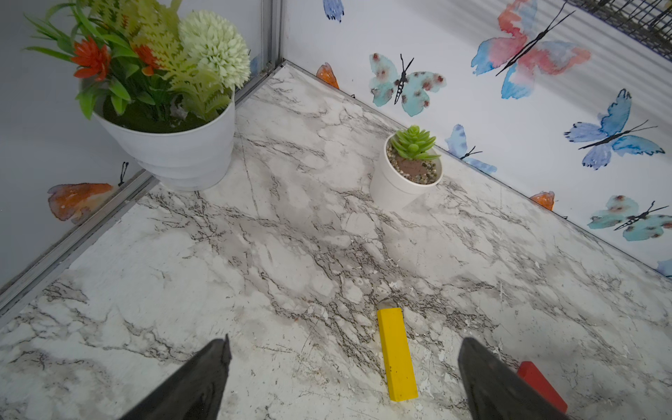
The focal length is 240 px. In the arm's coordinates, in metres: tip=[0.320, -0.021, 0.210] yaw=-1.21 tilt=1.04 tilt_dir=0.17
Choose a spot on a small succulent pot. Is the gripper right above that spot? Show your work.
Small succulent pot: pixel (407, 170)
Spot straight below the gripper: (285, 358)
Gap right in the image: about 0.134 m
Gap up in the image: about 0.211 m
Image right, in the arm's axes = (cos(yaw), sin(yaw)) = (cos(-1.21), sin(-1.21)) = (0.353, -0.936)
Image up, in the arm's axes = (-sin(yaw), cos(yaw)) = (0.936, 0.353)
Move = gap right * image right + gap up * image up = 0.134 * (0.353, -0.936) + 0.211 * (0.936, 0.353) = (0.245, -0.051) m
Goal = tip + move = (0.320, -0.021) + (0.245, -0.051) = (0.565, -0.072) m
Distance to move = sqrt(0.245^2 + (-0.051)^2) = 0.250 m
Lined up (within 0.02 m)? 0.250 >= 0.02, so no
